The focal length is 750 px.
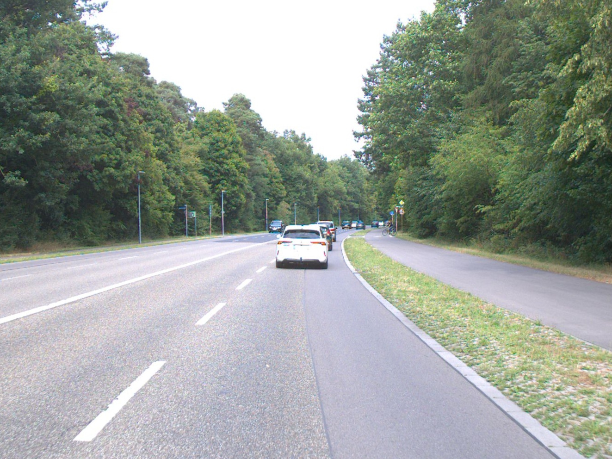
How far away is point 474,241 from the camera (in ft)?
137

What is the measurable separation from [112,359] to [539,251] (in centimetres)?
2457

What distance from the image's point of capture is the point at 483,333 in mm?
10383

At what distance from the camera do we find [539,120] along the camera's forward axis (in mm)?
28669

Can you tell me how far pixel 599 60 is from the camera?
54.1ft

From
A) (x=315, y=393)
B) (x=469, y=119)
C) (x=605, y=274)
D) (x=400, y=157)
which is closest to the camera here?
(x=315, y=393)

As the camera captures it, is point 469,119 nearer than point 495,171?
No

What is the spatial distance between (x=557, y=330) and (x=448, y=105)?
4366cm

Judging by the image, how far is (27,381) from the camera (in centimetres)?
696

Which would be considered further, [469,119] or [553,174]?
[469,119]

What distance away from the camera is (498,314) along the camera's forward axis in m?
11.8

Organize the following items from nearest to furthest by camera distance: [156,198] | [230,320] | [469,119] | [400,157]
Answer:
1. [230,320]
2. [469,119]
3. [400,157]
4. [156,198]

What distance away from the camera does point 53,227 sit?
48.7 metres

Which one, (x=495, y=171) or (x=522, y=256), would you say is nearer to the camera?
(x=522, y=256)

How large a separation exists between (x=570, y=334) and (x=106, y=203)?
55.2 metres

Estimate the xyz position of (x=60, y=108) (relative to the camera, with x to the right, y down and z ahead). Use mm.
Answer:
(-12163, -5707, 36754)

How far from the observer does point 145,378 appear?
716 centimetres

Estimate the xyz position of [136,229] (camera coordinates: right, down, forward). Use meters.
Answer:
(-14.11, -0.01, 61.81)

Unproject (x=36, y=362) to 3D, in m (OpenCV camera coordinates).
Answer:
(-2.88, 1.35, 7.95)

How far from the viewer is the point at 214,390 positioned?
669 cm

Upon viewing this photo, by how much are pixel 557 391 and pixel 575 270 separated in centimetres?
1578

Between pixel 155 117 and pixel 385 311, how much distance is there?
65816 mm

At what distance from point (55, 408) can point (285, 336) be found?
438 centimetres
